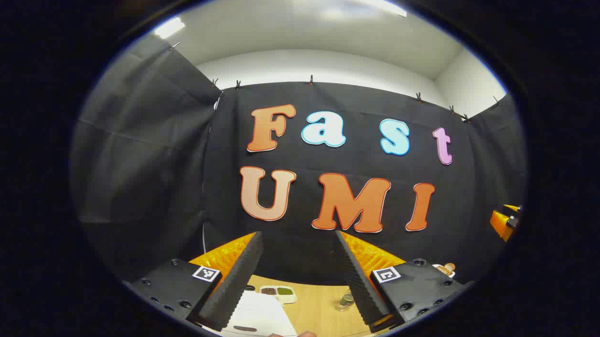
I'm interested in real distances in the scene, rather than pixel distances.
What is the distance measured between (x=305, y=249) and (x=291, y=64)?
1.694m

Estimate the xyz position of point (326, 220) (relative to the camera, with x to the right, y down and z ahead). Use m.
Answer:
(0.122, 0.271, 0.658)

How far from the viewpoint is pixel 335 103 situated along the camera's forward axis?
815 mm

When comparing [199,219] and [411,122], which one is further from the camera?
[199,219]

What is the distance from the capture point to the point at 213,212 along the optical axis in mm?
846

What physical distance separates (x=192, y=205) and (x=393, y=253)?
1.207 meters

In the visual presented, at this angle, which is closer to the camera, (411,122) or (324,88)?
(411,122)

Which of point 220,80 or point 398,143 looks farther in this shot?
point 220,80

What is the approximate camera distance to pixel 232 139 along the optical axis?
0.901 meters

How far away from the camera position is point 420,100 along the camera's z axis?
2.436 ft

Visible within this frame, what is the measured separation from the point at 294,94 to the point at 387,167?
2.435ft

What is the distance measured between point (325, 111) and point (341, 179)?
44.9 cm

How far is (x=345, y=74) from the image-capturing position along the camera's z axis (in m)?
1.145

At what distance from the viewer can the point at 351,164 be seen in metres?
0.701

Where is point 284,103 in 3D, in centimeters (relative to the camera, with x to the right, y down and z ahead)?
(-9.7, -46.4, 87.2)

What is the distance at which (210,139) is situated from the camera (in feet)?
3.003

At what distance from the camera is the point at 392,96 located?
77.5 cm

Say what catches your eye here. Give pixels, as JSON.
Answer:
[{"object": "counter", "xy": [317, 306]}, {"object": "cooker", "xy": [259, 311]}]
